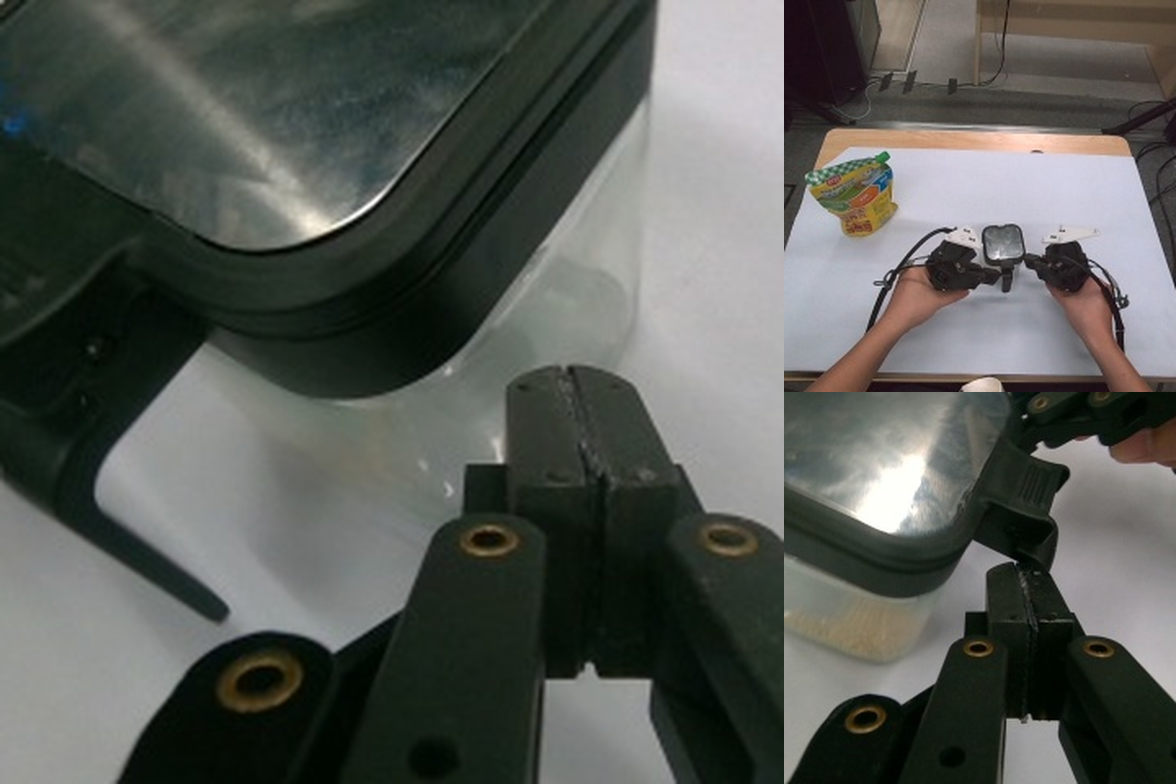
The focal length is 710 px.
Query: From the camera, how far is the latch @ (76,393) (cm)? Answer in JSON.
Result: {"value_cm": 9.0}
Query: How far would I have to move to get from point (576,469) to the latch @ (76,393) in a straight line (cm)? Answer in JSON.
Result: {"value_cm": 5.9}
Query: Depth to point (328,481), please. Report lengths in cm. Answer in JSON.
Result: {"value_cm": 15.6}
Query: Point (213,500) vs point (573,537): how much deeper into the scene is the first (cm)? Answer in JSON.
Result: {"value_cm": 8.8}
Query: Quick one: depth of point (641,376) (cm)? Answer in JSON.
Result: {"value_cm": 14.5}
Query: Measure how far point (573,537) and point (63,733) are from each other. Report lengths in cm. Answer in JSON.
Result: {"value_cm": 12.2}
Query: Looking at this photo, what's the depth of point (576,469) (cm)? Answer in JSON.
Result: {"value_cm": 7.5}
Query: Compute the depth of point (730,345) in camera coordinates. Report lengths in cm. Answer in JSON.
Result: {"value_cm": 14.2}
